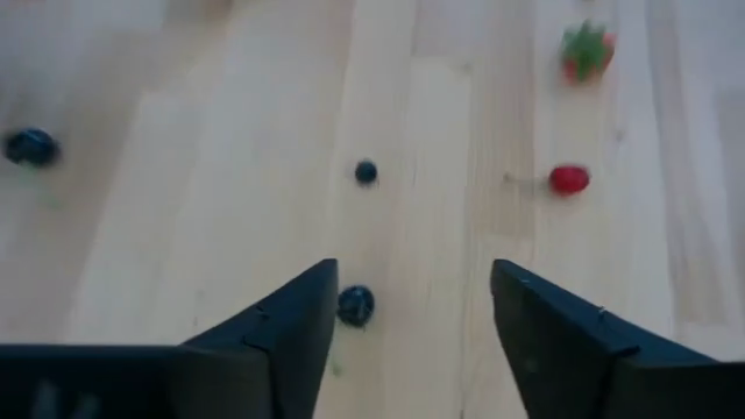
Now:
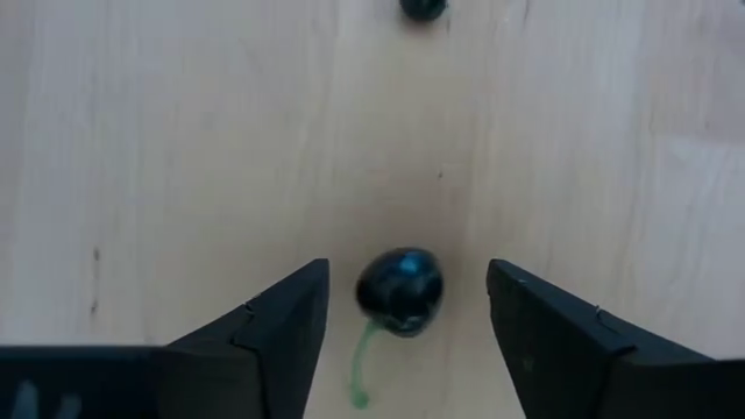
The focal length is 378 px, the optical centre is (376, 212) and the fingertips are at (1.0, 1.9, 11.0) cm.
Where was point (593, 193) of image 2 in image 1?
[447, 259]
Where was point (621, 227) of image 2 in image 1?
[462, 276]
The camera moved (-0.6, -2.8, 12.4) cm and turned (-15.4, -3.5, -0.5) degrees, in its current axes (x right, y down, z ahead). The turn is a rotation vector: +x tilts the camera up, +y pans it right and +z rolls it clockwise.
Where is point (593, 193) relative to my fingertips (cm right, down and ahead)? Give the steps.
Match in image 1: (447, 259)
Lens distortion: small
Without the rotation = (447, 259) rotated by (15.4, 3.5, 0.5) degrees = (472, 157)
Shift in x = 472 − 593 = -121 px
Pixels from centre = 472 − 376 = 96 px
Depth = (focal length × move right − pixels from centre × move ahead) ÷ shift = (378 × (-0.6) − 96 × 12.4) ÷ (-121) = (-226.8 − 1190.4) ÷ (-121) = -1417.2 ÷ (-121) = 11.7 cm
Right of the camera = (x − centre x) × depth ÷ focal length = (593 − 376) × 11.7 ÷ 378 = 6.7 cm
Down from the camera = (y − centre y) × depth ÷ focal length = (193 − 212) × 11.7 ÷ 378 = -0.6 cm
From the fingertips = (right, down, depth) − fingertips = (6.7, -0.6, 11.7) − (1.0, 1.9, 11.0) = (5.7, -2.5, 0.7) cm
Between the fingers? no
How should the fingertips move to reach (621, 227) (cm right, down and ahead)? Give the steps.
Match in image 1: (462, 276)
Lens distortion: small
Without the rotation = (462, 276) rotated by (15.4, 3.5, 0.5) degrees = (486, 175)
Shift in x = 486 − 621 = -135 px
Pixels from centre = 486 − 376 = 110 px
Depth = (focal length × move right − pixels from centre × move ahead) ÷ shift = (378 × (-0.6) − 110 × 12.4) ÷ (-135) = (-226.8 − 1364) ÷ (-135) = -1590.8 ÷ (-135) = 11.8 cm
Right of the camera = (x − centre x) × depth ÷ focal length = (621 − 376) × 11.8 ÷ 378 = 7.6 cm
Down from the camera = (y − centre y) × depth ÷ focal length = (227 − 212) × 11.8 ÷ 378 = 0.5 cm
From the fingertips = (right, down, depth) − fingertips = (7.6, 0.5, 11.8) − (1.0, 1.9, 11.0) = (6.6, -1.4, 0.8) cm
Between the fingers? no
